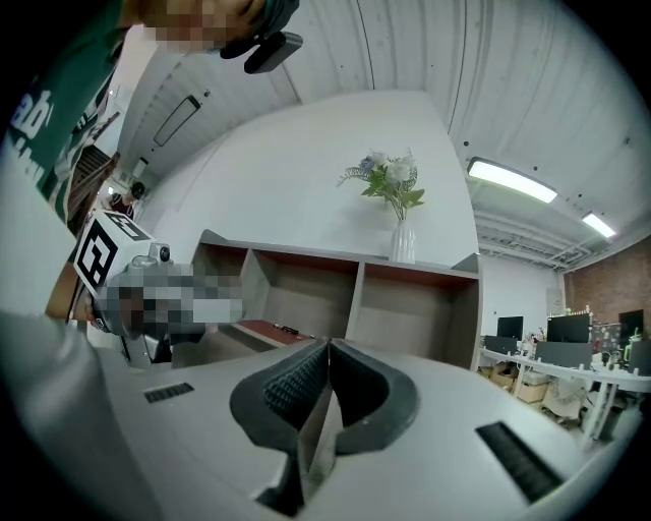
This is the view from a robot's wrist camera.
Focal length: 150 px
- Which one is closer up, the spot at pixel x=319, y=168 or the spot at pixel x=291, y=241?
- the spot at pixel x=291, y=241
- Which is farther from the spot the photo was taken from, the spot at pixel x=363, y=319 or the spot at pixel x=365, y=124?
- the spot at pixel x=365, y=124
- So how far away from us is the spot at pixel x=395, y=156 in this picture?
- approximately 65.1 cm
- Report the depth value at the spot at pixel x=454, y=240.
- approximately 45.7 cm
- Need depth of the spot at pixel x=328, y=236 from the camera.
- approximately 59.2 cm
- Please compute the straight-line distance between the spot at pixel x=395, y=156 and the spot at pixel x=454, y=240.
- approximately 50.7 cm
